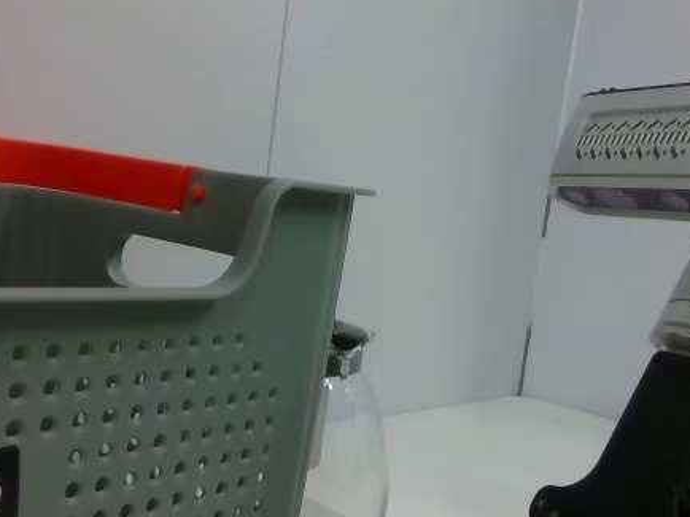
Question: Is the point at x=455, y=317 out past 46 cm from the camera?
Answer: Yes

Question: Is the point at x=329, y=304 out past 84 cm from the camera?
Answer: No

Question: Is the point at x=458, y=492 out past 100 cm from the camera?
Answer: No

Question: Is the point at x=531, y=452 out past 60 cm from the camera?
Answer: Yes

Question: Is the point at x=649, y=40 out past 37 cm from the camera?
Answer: Yes

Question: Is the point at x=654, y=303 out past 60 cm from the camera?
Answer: Yes

